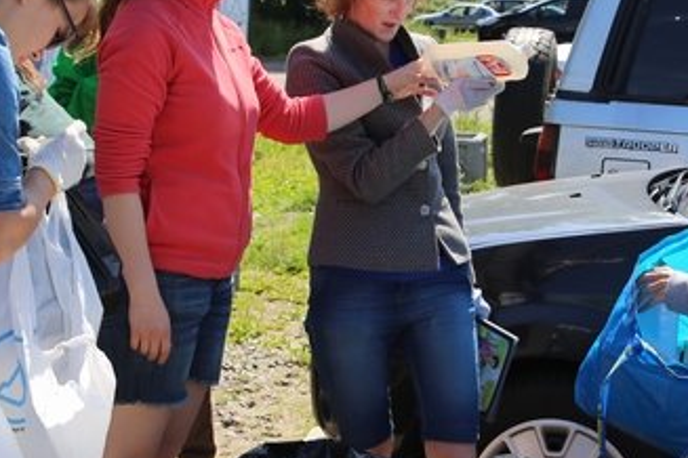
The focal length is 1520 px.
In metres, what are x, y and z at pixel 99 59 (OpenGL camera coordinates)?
(-0.54, 0.37, -3.39)

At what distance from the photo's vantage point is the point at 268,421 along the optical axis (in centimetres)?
626

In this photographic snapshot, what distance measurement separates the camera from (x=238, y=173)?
357 centimetres

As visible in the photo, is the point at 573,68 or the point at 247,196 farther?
the point at 573,68

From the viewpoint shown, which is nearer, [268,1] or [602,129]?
[602,129]

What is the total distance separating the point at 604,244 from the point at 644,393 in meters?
0.78

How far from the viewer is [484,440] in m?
4.39

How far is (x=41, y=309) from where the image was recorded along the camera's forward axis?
313cm

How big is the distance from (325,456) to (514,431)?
44.2 inches

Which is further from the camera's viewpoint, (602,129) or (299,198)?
(299,198)

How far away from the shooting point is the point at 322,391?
442cm

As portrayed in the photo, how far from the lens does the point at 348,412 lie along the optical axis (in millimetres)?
3893

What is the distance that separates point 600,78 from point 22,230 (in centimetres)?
475

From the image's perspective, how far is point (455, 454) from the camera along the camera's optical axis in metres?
3.88

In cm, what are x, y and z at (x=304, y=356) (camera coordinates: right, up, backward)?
(-19, -61, -728)

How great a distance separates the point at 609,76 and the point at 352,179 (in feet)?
11.6

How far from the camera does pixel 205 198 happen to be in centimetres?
347

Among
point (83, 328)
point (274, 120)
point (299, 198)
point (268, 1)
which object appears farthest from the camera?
point (268, 1)

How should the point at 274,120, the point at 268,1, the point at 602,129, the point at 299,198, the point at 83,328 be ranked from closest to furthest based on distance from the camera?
the point at 83,328 → the point at 274,120 → the point at 602,129 → the point at 299,198 → the point at 268,1

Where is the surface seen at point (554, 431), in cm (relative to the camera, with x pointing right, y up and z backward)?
(61, -59, -434)

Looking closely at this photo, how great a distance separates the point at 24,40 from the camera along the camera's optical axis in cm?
283

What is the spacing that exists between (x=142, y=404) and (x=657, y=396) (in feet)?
4.05

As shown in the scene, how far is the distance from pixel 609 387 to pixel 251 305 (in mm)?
4766
